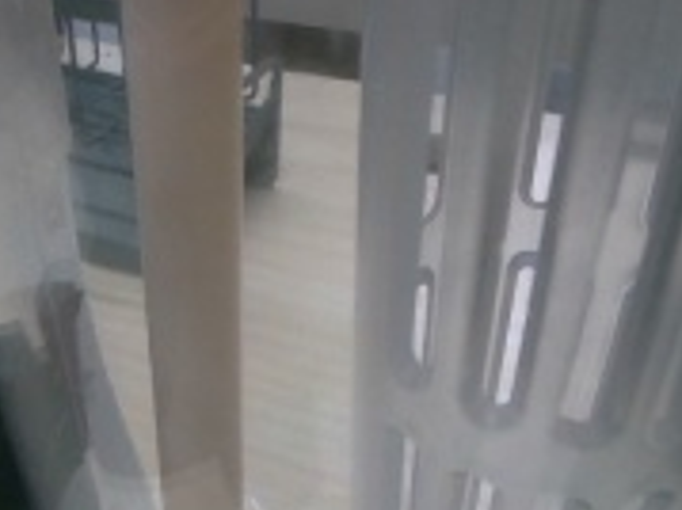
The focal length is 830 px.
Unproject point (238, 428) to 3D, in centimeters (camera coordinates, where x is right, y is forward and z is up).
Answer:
(-0.9, 6.9, -1.4)

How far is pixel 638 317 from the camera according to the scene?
0.204 feet

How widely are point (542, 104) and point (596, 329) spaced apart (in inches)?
0.71

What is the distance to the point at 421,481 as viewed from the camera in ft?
0.230

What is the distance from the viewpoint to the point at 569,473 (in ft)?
0.226

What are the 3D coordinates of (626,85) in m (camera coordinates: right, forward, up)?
(0.018, 0.054, 0.011)

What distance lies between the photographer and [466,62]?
54 mm

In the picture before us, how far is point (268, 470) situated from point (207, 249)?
0.072ft

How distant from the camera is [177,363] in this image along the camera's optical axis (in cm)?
6.5

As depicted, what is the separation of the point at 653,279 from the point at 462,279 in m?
0.014

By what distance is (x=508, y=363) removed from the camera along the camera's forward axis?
6.4cm

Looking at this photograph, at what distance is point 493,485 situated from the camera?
70 mm

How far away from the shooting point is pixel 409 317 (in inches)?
2.47

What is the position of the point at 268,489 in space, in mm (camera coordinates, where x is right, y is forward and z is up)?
(-6, 72, -20)

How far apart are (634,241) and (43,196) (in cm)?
4.3

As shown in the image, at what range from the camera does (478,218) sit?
58mm

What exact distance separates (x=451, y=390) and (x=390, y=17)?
29 mm
